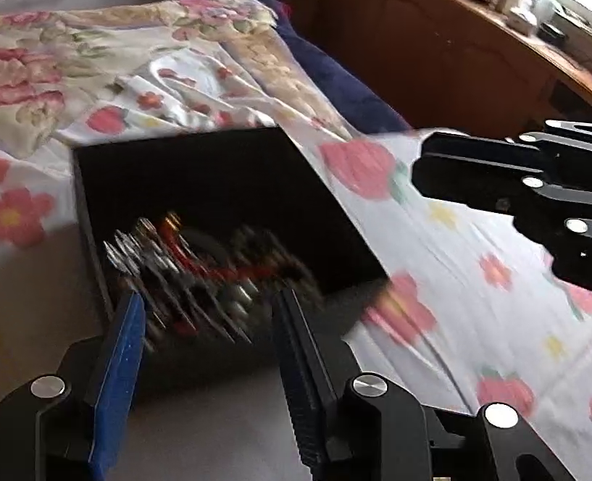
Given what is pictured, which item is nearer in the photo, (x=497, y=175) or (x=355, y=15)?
(x=497, y=175)

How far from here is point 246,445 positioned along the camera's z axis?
0.635ft

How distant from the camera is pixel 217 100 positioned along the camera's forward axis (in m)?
0.83

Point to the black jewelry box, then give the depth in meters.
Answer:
(211, 191), 0.268 meters

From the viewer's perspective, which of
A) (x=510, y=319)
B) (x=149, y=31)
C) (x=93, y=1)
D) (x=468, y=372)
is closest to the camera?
(x=468, y=372)

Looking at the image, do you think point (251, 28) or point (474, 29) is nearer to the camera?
point (251, 28)

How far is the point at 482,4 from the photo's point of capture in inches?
53.96

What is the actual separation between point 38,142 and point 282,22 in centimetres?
87.1

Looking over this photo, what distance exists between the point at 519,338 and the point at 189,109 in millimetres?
717

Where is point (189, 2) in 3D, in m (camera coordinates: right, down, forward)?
(-0.299, -0.713, 1.173)

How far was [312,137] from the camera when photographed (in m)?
0.78

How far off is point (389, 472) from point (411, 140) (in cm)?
39.7

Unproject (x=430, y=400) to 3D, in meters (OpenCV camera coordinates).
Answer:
(0.080, 0.092, 0.238)

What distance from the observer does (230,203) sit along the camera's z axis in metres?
0.28

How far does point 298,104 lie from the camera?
0.94m

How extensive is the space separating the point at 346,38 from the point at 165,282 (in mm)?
1740

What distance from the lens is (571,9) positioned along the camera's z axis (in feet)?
4.45

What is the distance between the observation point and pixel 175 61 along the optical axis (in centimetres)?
94.2
